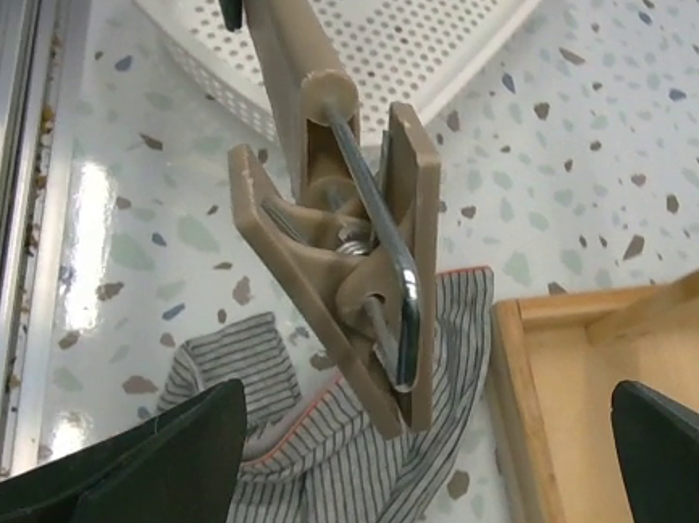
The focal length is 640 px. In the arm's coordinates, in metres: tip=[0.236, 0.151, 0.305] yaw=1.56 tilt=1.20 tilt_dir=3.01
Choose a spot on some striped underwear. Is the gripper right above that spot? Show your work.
Striped underwear: pixel (330, 501)
Spot straight below the gripper: (302, 471)
Gap right in the picture ≈ 0.018 m
Gap up in the picture ≈ -0.017 m
Picture right, in the arm's axes = (cos(yaw), sin(yaw)) = (cos(1.56), sin(1.56)) = (0.011, 1.000)
Picture up, in the arm's axes = (-sin(yaw), cos(yaw)) = (-1.000, 0.011)
Move = gap right × picture right + gap up × picture up = 0.018 × (0.011, 1.000) + (-0.017) × (-1.000, 0.011) = (0.017, 0.018) m
New position = tip + move = (0.236, 0.151) + (0.017, 0.018) = (0.253, 0.169) m
Length of the move = √(0.017² + 0.018²) = 0.025 m
Lined up (within 0.02 m)? 0.025 ≥ 0.02, so no
